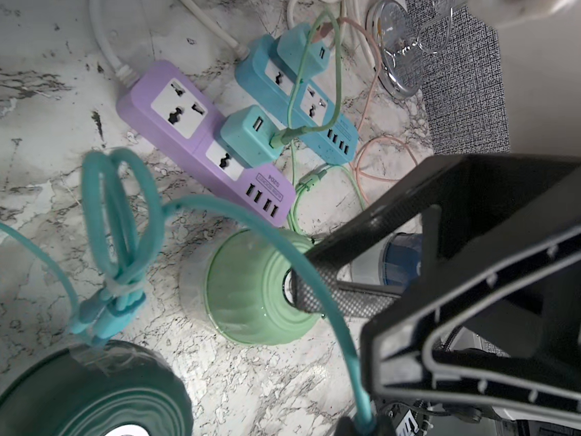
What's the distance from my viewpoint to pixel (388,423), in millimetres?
83
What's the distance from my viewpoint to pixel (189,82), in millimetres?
307
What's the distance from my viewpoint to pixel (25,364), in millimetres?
252
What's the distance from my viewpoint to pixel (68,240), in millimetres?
271
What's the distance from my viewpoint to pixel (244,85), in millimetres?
371
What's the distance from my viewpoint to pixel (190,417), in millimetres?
203
